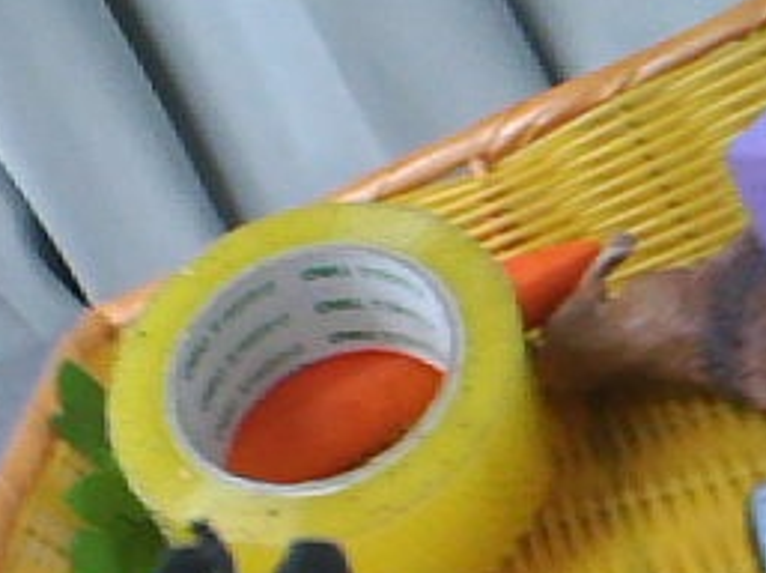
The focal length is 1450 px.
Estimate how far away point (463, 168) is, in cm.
48.6
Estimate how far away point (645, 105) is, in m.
0.464
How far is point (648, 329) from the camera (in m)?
0.396
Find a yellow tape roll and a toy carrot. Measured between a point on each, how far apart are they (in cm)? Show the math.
Yellow tape roll: at (308, 282), depth ~ 41.9 cm
Toy carrot: at (347, 407), depth ~ 44.1 cm
Gap across the image ~ 4.1 cm
Depth gap = 44.1 - 41.9 = 2.2 cm
Distance = sqrt(gap across the image**2 + depth gap**2) = sqrt(4.1**2 + 2.2**2) = 4.7 cm
